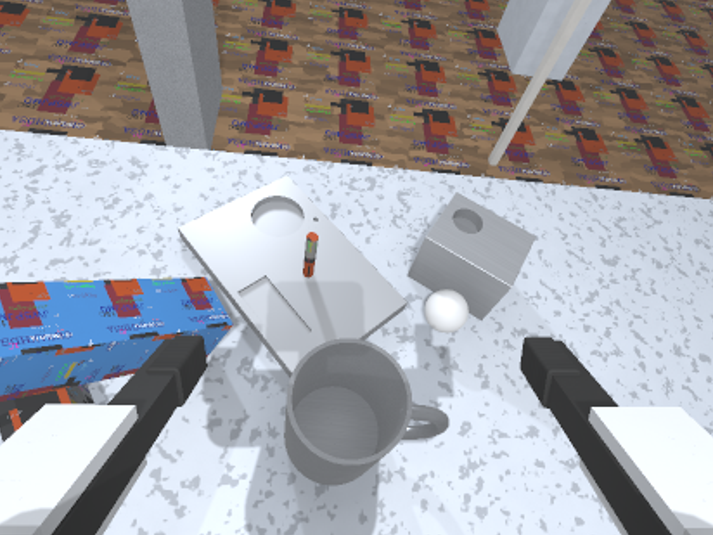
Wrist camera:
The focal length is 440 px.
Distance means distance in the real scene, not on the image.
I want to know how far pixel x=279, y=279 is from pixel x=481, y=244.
18 centimeters

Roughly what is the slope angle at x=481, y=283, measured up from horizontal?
90°

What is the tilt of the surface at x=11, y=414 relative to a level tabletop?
0°

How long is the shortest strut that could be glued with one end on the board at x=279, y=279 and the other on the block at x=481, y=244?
3 centimeters

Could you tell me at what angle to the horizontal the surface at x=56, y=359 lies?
89°

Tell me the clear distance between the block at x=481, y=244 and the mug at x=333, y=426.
13 centimeters

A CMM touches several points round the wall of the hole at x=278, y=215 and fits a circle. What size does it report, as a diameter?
5 centimeters

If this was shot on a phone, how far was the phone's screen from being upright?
57°

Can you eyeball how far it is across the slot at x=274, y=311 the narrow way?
3 centimeters

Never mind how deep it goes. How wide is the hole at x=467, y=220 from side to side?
3 centimeters

